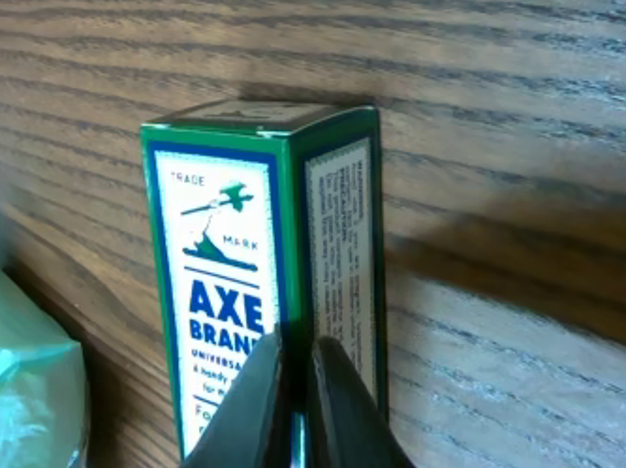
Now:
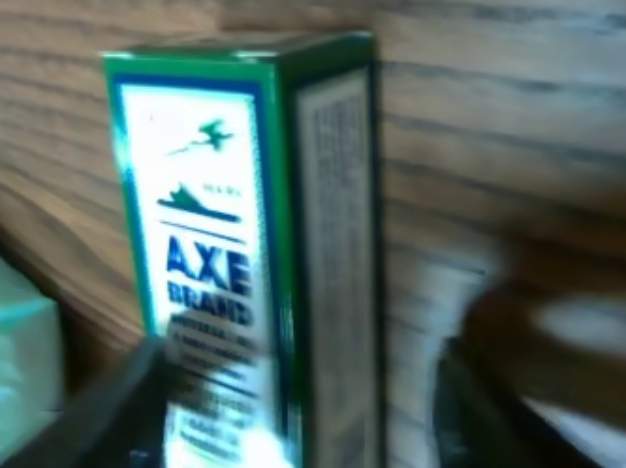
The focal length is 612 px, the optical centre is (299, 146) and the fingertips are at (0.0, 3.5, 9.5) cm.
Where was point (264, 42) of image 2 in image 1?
[279, 119]
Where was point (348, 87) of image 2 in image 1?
[352, 155]
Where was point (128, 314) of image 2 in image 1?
[147, 357]
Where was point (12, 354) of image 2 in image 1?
[43, 392]
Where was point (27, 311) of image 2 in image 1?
[56, 352]
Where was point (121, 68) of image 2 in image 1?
[155, 137]
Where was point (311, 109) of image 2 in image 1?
[318, 176]
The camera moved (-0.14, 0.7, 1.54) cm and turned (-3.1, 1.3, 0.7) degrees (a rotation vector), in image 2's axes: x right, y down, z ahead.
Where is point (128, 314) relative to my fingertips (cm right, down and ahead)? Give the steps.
Match in image 1: (147, 357)
Lens distortion: small
Without the rotation = (147, 357) rotated by (3.1, -1.3, -0.7) degrees = (137, 324)
Parallax in y = 324 - 314 = 10 px
Pixels from centre = 324 - 146 = 178 px
Depth = (focal length · move down - pixels from centre · move ahead) / parallax = (612 · 0.7 - 178 · 1.54) / 10 = (428.4 - 274.12) / 10 = 154.28 / 10 = 15.4 cm
Right of the camera = (x - centre x) · depth / focal length = (128 - 299) · 15.4 / 612 = -4.3 cm
Down from the camera = (y - centre y) · depth / focal length = (314 - 146) · 15.4 / 612 = 4.2 cm
Offset = (right, down, depth) - fingertips = (-4.3, 4.2, 15.4) - (0.0, 3.5, 9.5) = (-4.3, 0.7, 5.9) cm
Would closing now pinch that exact spot? no
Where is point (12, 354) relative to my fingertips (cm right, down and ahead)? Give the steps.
Match in image 1: (43, 392)
Lens distortion: small
Without the rotation = (43, 392) rotated by (3.1, -1.3, -0.7) degrees = (35, 360)
Parallax in x = 35 - 12 = 23 px
Pixels from centre = 35 - 299 = -264 px
Depth = (focal length · move right - pixels from centre · move ahead) / parallax = (612 · (-0.14) - (-264) · 1.54) / 23 = (-85.68 - (-406.56)) / 23 = 320.88 / 23 = 14.0 cm
Right of the camera = (x - centre x) · depth / focal length = (12 - 299) · 14.0 / 612 = -6.6 cm
Down from the camera = (y - centre y) · depth / focal length = (354 - 146) · 14.0 / 612 = 4.8 cm
Offset = (right, down, depth) - fingertips = (-6.6, 4.8, 14.0) - (0.0, 3.5, 9.5) = (-6.6, 1.3, 4.5) cm
Would closing now pinch that exact spot? no
